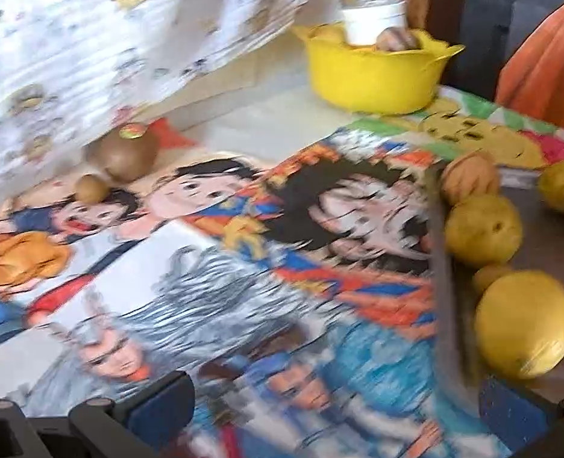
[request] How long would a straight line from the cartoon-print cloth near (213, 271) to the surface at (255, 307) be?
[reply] They're about 4.2 centimeters apart.
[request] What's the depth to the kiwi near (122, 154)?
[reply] 37.4 centimeters or so.
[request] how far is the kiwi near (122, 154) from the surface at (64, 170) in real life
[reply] Estimated: 6.9 centimeters.
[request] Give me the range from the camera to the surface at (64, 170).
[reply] About 38.8 centimeters.
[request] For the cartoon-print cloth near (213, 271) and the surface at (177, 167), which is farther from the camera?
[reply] Looks like the surface at (177, 167).
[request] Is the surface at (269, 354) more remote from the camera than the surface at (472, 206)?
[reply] No.
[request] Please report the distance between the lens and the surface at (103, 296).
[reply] 26.5 centimeters from the camera.
